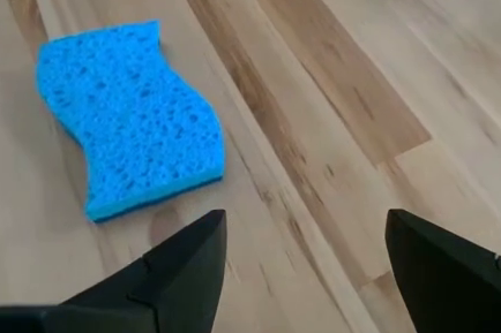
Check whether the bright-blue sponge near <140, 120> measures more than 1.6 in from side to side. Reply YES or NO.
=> YES
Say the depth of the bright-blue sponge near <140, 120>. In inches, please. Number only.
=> 7.2
